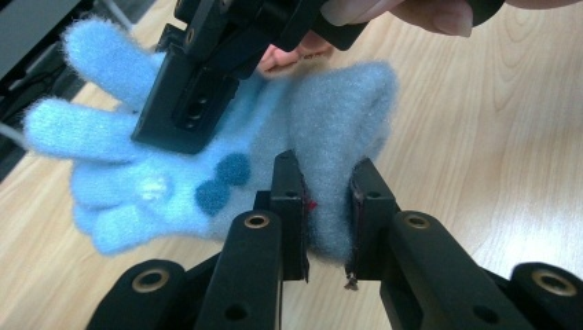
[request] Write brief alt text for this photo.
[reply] Black grippers holding a fuzzy blue glove
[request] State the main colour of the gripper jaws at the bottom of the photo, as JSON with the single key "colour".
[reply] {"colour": "black"}
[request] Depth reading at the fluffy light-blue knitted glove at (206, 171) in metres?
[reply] Approx. 0.119 meters.
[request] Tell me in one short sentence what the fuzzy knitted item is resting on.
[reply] It is resting on a light wood-grain surface.
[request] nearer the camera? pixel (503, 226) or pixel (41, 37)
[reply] Pixel (503, 226).
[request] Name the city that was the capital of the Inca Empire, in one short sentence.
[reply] The capital of the Inca Empire was Cusco.
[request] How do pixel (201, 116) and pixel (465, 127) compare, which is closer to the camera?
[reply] Pixel (201, 116).
